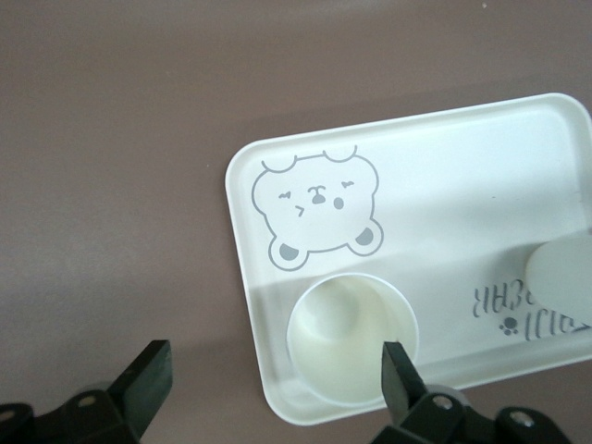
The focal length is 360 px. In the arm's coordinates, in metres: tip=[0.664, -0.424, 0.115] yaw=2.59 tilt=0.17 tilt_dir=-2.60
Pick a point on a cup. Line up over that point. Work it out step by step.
Cup: pixel (342, 321)
Going straight down, the gripper lands at: (274, 315)
Gap right in the image ≈ 0.054 m
Gap up in the image ≈ -0.006 m
Image right, in the arm's axes = (cos(yaw), sin(yaw)) = (cos(2.59), sin(2.59)) = (-0.852, 0.524)
Image up, in the arm's axes = (-sin(yaw), cos(yaw)) = (-0.524, -0.852)
Move = gap right * image right + gap up * image up = 0.054 * (-0.852, 0.524) + (-0.006) * (-0.524, -0.852) = (-0.043, 0.033) m
Target = tip + move = (0.664, -0.424) + (-0.043, 0.033) = (0.621, -0.391) m
Length of the move = sqrt((-0.043)^2 + 0.033^2) = 0.054 m
Lined up before moving (within 0.02 m)? 0.054 >= 0.02, so no
